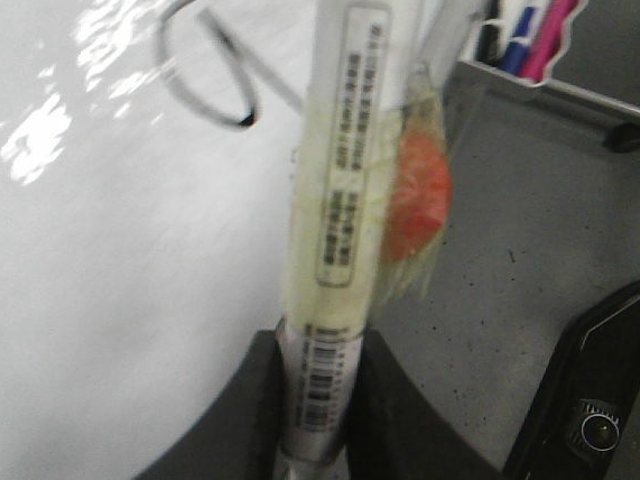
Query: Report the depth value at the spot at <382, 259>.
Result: 10.3 cm
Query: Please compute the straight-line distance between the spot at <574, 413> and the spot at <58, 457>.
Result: 77.7 cm
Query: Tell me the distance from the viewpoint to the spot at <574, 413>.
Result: 80.2 cm
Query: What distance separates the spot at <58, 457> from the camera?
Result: 19.1 cm
